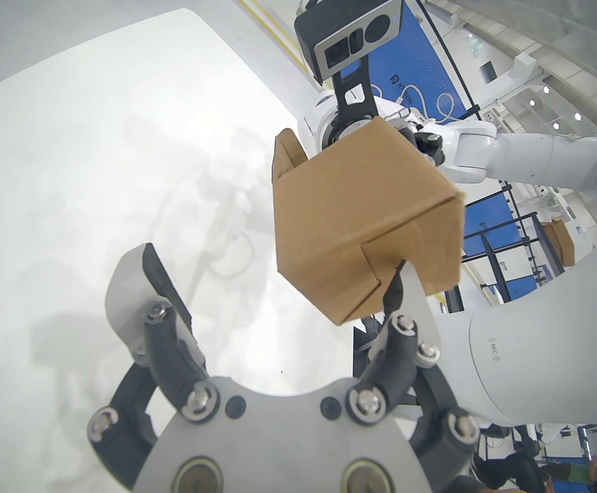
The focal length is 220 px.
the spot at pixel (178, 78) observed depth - 34.3 cm.
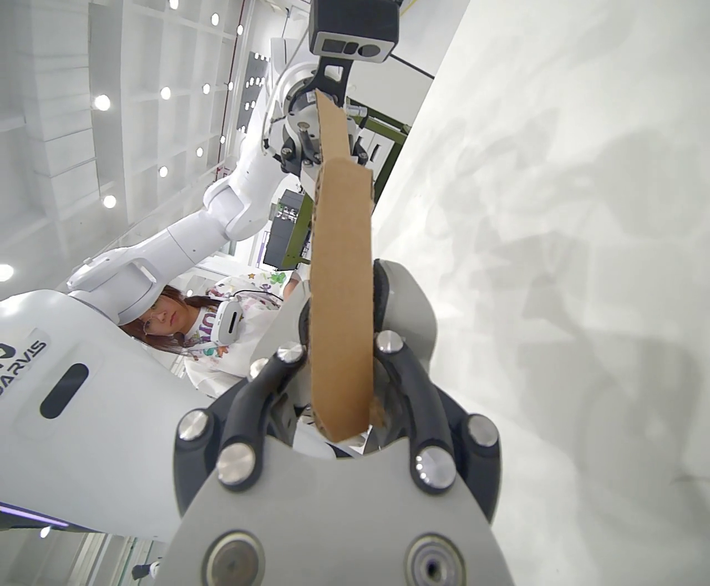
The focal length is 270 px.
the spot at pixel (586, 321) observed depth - 16.1 cm.
